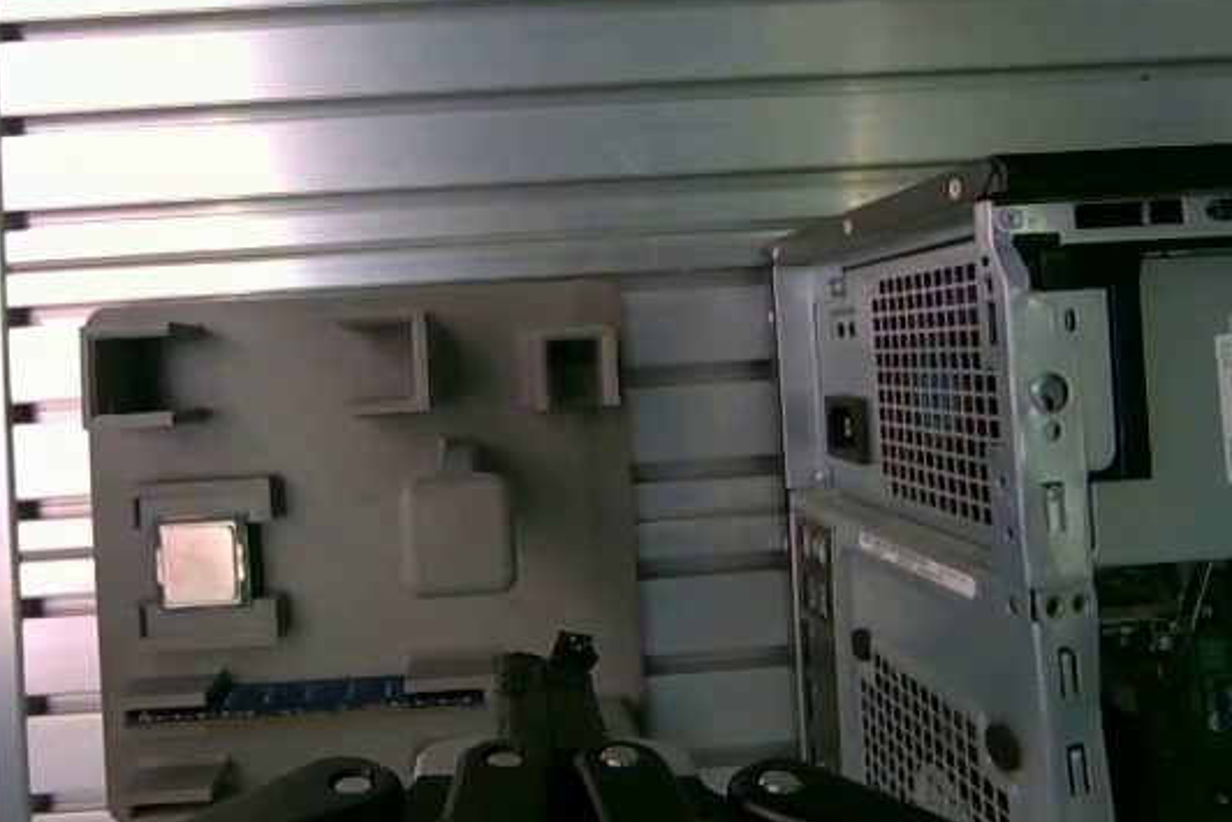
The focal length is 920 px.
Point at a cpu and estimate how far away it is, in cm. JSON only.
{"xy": [200, 566], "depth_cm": 35.8}
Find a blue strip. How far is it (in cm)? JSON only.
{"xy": [341, 695], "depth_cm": 35.6}
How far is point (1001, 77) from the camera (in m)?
0.39
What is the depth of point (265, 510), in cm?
36.2
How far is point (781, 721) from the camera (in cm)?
38.0
